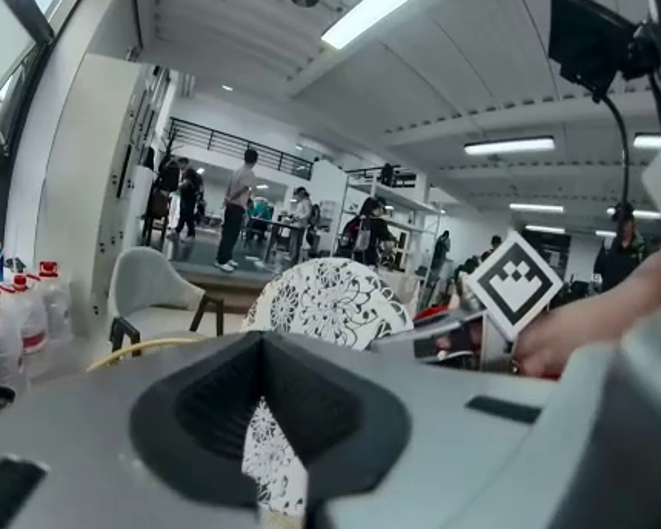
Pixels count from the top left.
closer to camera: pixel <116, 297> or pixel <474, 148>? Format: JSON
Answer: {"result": "pixel <116, 297>"}
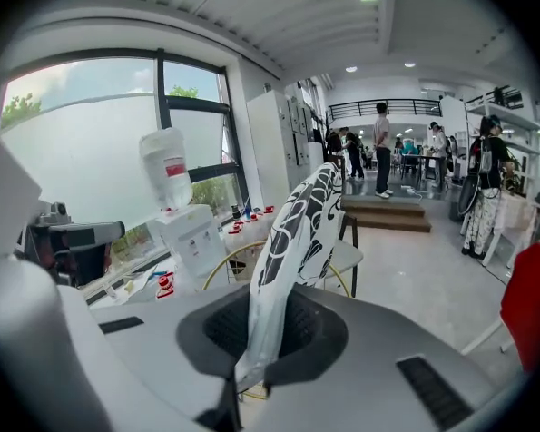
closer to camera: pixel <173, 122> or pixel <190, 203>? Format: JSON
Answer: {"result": "pixel <190, 203>"}
